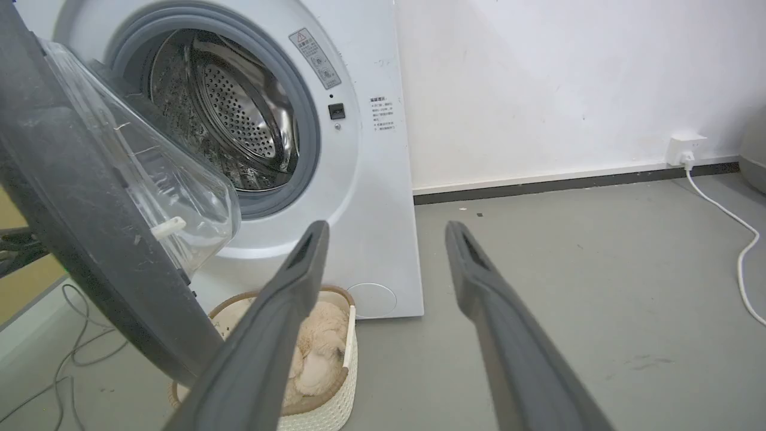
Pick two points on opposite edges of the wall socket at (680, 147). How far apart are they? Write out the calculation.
Physical size ≈ 9.8 cm
Edge pixels: (669, 143), (697, 155)
Size in the image = √((697 − 669)² + (155 − 143)²) = 30 px
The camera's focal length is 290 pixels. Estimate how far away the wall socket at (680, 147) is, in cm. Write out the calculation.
Distance = focal length × physical size ÷ size in the image = 290 × 9.8 ÷ 30 = 94.7 cm
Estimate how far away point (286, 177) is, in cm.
52.0
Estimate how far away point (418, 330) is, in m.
0.654
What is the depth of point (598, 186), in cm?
101.7
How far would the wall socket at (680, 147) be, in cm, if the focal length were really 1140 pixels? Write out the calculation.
Distance = focal length × physical size ÷ size in the image = 1140 × 9.8 ÷ 30 = 372.4 cm
